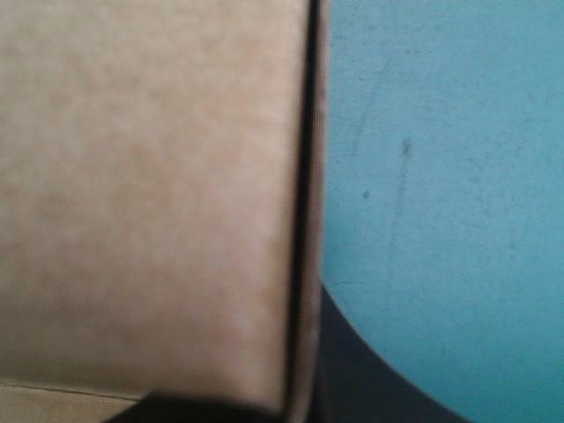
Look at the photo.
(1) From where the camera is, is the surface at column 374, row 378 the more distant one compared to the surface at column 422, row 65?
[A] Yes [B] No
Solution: [B]
